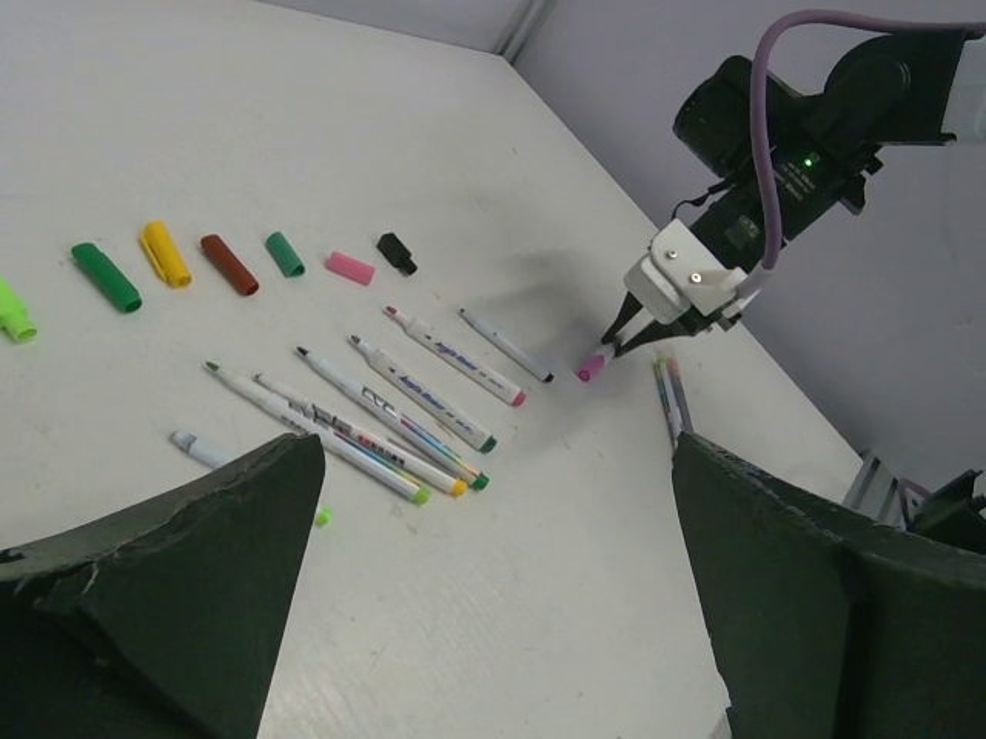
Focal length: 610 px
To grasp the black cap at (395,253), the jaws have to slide left.
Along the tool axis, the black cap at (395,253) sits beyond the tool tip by 10.4 inches.
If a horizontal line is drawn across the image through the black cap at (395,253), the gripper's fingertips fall below it.
